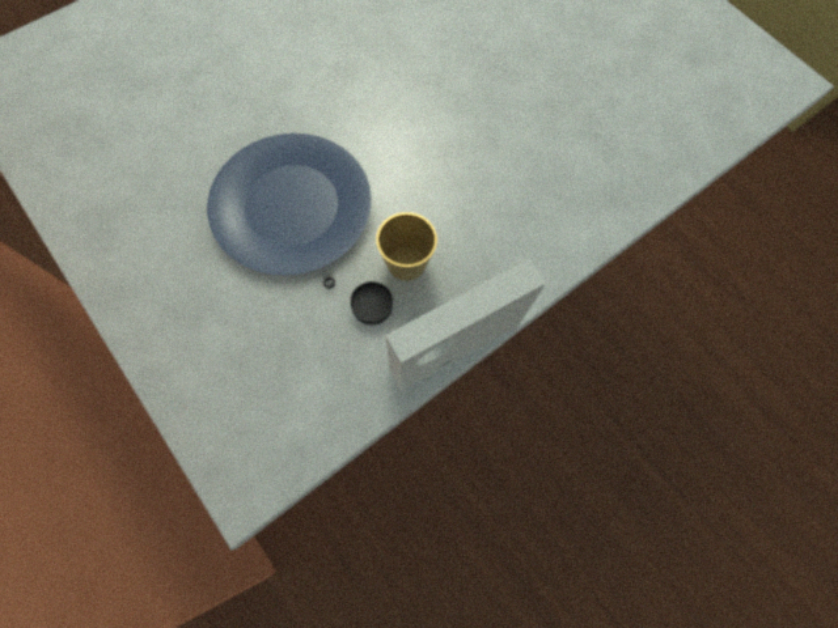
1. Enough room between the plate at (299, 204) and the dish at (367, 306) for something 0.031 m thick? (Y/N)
Y
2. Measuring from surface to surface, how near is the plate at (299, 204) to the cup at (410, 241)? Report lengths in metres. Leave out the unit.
0.044
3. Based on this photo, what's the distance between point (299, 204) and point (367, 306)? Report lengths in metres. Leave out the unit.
0.195
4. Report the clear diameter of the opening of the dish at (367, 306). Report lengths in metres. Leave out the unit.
0.057
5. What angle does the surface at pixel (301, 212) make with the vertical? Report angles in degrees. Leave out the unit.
90
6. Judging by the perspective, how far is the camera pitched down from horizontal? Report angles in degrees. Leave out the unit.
70
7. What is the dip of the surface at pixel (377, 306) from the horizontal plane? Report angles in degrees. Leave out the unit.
0
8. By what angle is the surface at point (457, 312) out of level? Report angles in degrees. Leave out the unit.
0
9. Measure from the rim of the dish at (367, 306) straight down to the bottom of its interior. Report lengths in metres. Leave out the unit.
0.014
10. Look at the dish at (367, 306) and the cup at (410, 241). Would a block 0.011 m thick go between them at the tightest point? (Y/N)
Y
